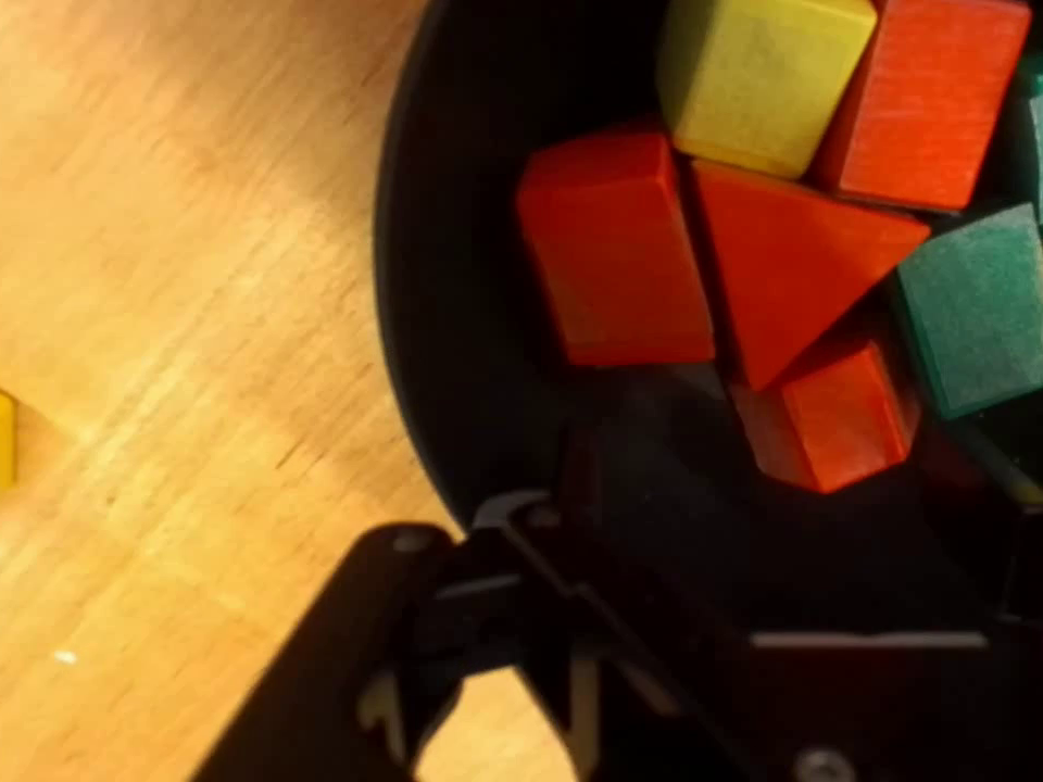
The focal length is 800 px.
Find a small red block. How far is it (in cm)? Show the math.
Pixel: (601, 215)
Opposite edges: (539, 273), (689, 238)
Size in pixels = sqrt((689 - 539)**2 + (273 - 238)**2) = 154 px
True size ~ 2.8 cm
Depth = focal length * true size / size in pixels = 800 * 2.8 / 154 = 14.5 cm
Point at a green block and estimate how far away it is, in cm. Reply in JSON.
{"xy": [978, 311], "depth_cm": 14.9}
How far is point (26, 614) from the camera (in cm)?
21.9
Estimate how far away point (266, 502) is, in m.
0.211
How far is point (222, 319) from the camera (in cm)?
19.2
